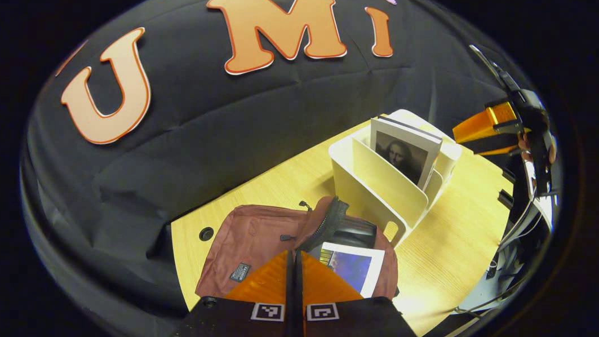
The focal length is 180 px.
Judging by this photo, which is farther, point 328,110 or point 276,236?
point 328,110

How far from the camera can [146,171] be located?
0.356 metres

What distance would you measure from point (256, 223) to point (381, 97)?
0.807 m

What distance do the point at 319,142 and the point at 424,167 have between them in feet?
1.526

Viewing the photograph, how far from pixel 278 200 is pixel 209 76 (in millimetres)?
436

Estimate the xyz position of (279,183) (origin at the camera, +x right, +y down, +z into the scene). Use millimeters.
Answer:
(-66, 58, 595)

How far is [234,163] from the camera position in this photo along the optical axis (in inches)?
20.93

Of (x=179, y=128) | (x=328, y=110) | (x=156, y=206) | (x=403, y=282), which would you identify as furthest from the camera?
(x=328, y=110)

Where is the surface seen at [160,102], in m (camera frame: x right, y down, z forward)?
(-0.302, -0.177, 0.286)

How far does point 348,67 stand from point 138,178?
0.765 m

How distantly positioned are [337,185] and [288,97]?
312mm

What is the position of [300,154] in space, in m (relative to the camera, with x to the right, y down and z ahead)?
(0.005, -0.061, 0.699)

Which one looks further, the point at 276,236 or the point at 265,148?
the point at 265,148

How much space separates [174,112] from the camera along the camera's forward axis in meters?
0.324

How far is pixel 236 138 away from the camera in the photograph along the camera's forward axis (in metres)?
0.478

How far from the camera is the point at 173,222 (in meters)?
0.512

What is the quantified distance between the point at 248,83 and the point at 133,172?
405mm

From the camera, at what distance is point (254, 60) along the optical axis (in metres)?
0.351

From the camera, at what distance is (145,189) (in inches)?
14.93

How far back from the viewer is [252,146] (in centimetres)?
53.0

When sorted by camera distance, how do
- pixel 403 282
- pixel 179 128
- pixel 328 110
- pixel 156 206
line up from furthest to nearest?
1. pixel 328 110
2. pixel 156 206
3. pixel 179 128
4. pixel 403 282

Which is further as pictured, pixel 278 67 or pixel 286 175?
pixel 286 175

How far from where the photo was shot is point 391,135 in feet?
1.130
